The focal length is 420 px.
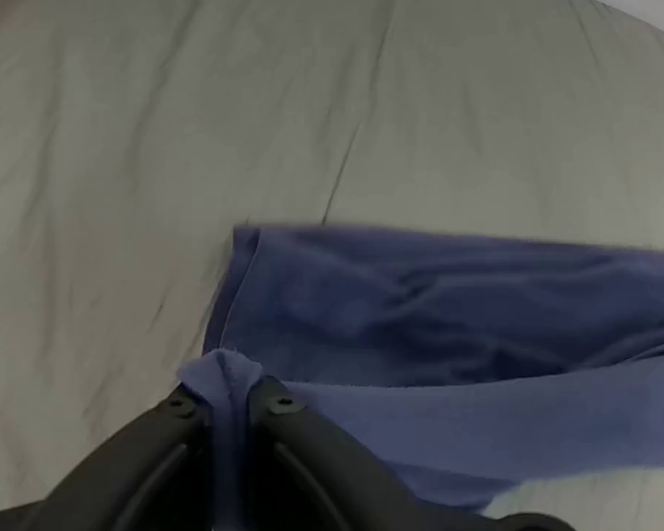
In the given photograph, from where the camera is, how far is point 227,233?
9.47 inches

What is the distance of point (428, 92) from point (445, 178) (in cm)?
9.2

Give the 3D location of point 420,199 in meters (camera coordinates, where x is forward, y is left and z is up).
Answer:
(0.275, -0.059, 0.043)

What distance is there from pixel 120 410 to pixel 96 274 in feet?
0.266

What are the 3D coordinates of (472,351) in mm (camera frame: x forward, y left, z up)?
(218, -76, -46)

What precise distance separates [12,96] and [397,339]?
14.17 inches

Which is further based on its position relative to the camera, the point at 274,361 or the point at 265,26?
the point at 265,26

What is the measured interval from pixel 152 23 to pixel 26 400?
1.153 ft

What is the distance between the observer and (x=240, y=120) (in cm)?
28.4

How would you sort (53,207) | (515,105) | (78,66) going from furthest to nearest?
(515,105) > (78,66) > (53,207)

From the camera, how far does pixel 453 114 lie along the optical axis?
322 millimetres

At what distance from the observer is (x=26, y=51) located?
29.6cm

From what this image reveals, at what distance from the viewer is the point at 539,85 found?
368 millimetres

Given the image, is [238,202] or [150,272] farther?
[238,202]

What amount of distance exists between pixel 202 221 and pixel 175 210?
20mm

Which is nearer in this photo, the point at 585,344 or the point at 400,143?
the point at 585,344

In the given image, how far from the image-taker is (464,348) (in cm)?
21.7

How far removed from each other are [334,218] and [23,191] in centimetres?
21.4

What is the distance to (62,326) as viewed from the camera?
19.7 centimetres

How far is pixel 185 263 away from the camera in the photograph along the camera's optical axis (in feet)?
0.746

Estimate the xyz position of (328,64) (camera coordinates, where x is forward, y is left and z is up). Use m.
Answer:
(0.329, -0.003, 0.169)

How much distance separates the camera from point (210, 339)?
210 millimetres

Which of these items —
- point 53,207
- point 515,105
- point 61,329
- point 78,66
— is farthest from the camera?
point 515,105
